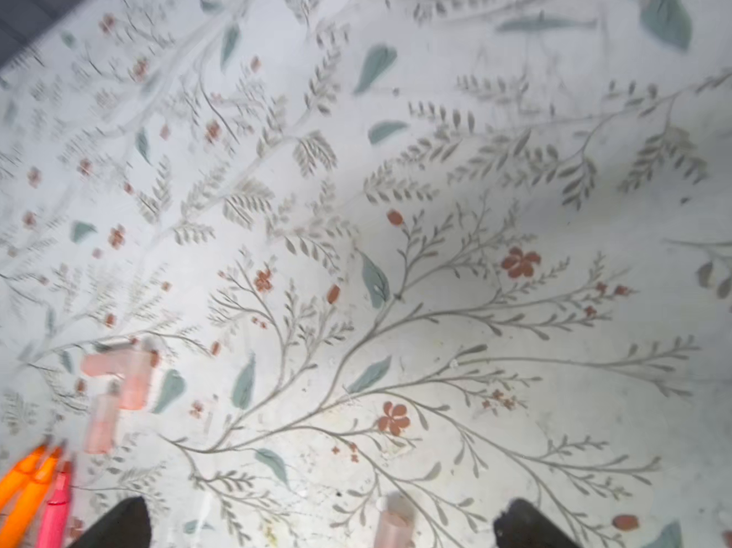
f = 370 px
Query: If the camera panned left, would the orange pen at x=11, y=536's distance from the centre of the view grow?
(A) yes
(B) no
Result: B
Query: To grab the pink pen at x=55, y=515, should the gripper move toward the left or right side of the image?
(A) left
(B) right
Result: A
